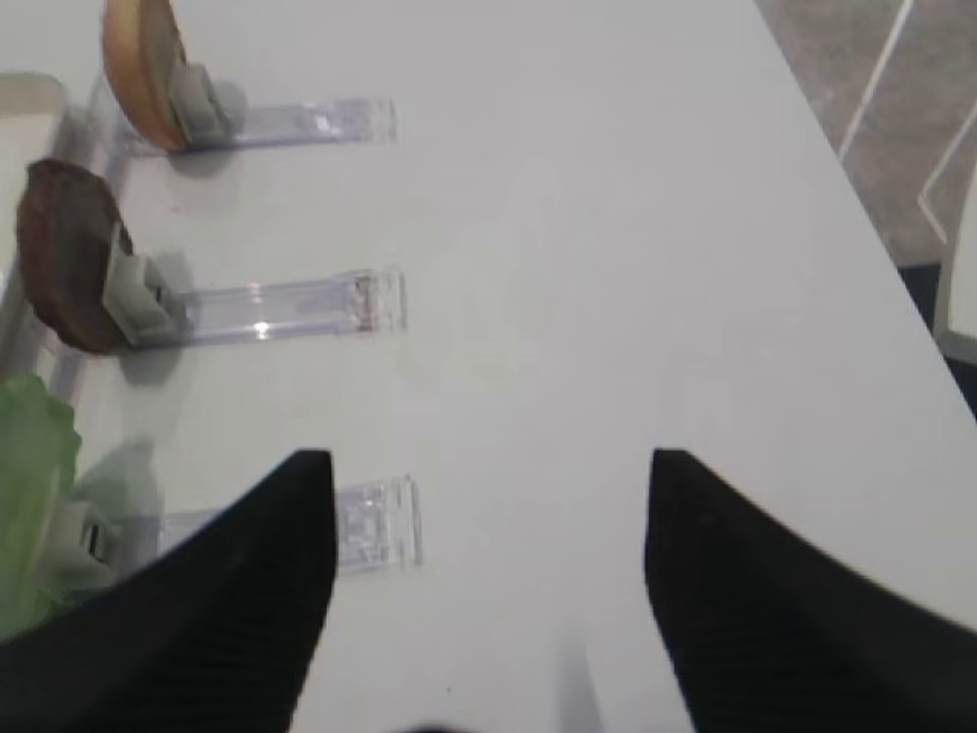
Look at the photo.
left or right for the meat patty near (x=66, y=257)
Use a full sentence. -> Horizontally, the meat patty near (x=66, y=257) is offset from the gripper to the left.
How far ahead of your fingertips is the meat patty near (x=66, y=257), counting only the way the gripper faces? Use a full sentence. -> The forward offset of the meat patty near (x=66, y=257) from the gripper's fingertips along the gripper's axis is 201 mm.
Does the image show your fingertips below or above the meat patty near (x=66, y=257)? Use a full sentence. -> In the image, the fingertips are below the meat patty near (x=66, y=257).
